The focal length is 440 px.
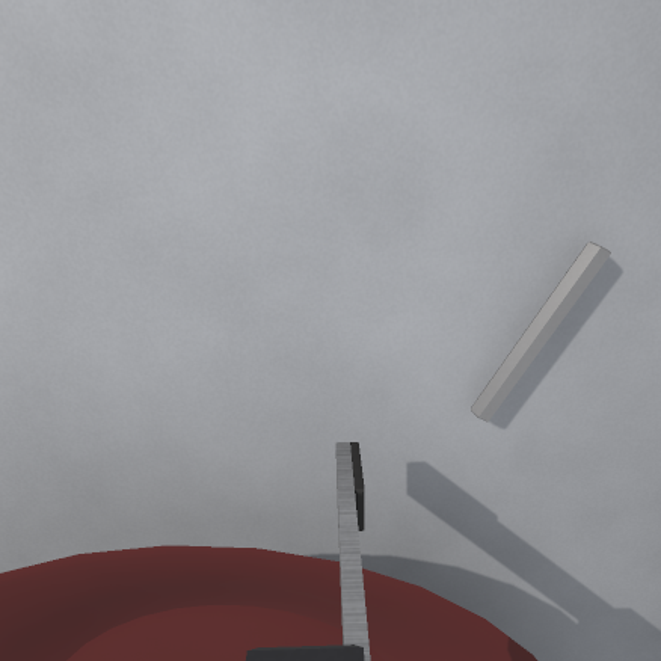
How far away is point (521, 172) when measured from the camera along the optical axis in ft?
0.291

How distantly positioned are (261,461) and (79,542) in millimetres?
57

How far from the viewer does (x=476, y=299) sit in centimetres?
9.9

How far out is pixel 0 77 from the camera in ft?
0.262

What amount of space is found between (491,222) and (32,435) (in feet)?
0.390

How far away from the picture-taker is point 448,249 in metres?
0.094

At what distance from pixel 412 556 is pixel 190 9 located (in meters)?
0.140

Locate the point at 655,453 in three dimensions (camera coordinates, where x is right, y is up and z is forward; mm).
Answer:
(85, -32, 116)

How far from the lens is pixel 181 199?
0.292 feet

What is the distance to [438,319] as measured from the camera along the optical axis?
10.0 centimetres

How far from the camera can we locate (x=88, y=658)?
0.440 ft

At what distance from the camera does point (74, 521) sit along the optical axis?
12.0 cm

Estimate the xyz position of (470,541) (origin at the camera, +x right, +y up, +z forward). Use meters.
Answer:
(0.039, -0.059, 0.126)

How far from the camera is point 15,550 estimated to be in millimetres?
123

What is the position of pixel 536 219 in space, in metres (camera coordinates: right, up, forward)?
(0.044, 0.024, 0.092)

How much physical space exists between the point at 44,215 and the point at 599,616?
188mm
